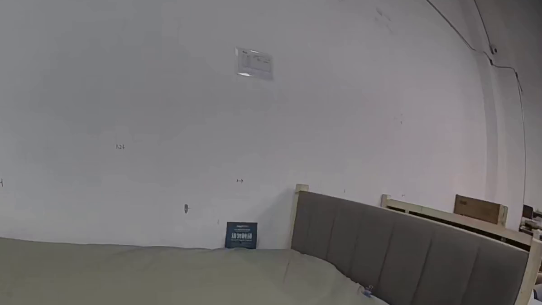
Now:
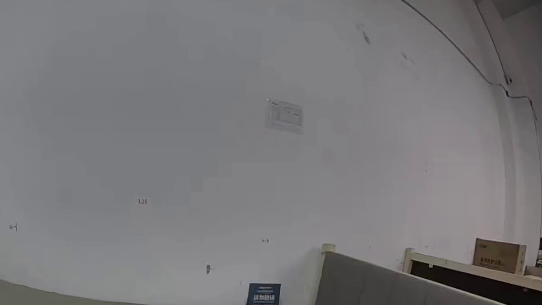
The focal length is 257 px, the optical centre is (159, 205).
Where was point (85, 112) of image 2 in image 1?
[62, 68]
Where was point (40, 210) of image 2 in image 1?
[23, 164]
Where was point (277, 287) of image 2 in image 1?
[254, 226]
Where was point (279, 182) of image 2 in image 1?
[251, 125]
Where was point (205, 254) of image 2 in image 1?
[182, 194]
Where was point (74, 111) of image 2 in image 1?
[52, 67]
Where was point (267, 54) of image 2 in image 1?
[237, 7]
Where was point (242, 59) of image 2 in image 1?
[212, 12]
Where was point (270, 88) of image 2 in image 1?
[240, 38]
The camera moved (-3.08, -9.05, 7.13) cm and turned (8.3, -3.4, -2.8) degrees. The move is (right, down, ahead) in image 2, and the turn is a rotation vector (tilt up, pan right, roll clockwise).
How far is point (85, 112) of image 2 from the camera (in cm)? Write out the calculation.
Match in image 1: (62, 68)
Lens distortion: too large to triangulate
Depth ≈ 115.9 cm
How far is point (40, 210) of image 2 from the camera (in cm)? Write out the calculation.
Match in image 1: (23, 164)
Lens distortion: too large to triangulate
Depth ≈ 115.8 cm
